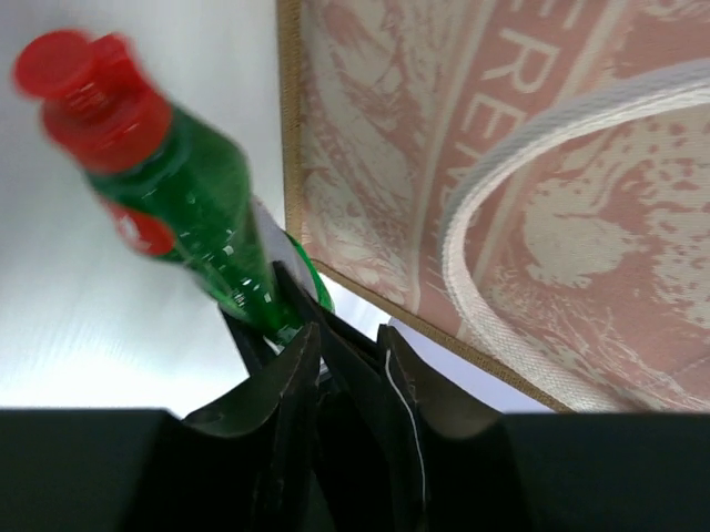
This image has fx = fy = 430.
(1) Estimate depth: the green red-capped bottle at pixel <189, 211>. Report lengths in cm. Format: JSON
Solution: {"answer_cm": 13.5}
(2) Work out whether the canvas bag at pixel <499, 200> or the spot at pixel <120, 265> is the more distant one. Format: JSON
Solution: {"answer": "spot at pixel <120, 265>"}
